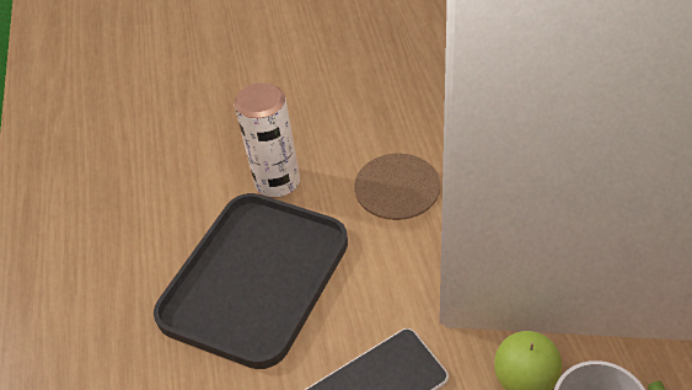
By my estimate, the coaster at <397, 186> is 35.7 in from the camera.
Measured in 3D, the distance from the coaster at <397, 186> to the spot at pixel <622, 188> is 13.7 in.
Looking at the can at <268, 138> and the spot at pixel <306, 101>, the one further back is the spot at pixel <306, 101>.
The z-distance from the camera to the spot at pixel <644, 174> is 22.9 in.
As for the spot at pixel <145, 177> and the spot at pixel <230, 354>, the farther away is the spot at pixel <145, 177>.
The spot at pixel <508, 342> lies at roughly 28.0 in from the camera.
